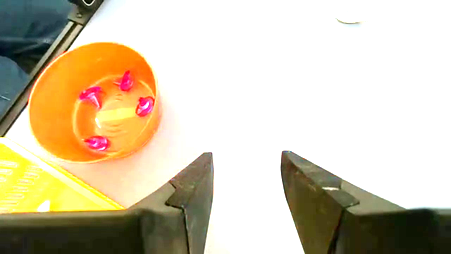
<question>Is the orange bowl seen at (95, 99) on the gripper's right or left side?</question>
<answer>Left</answer>
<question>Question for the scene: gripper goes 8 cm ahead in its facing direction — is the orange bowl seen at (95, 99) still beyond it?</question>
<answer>Yep</answer>
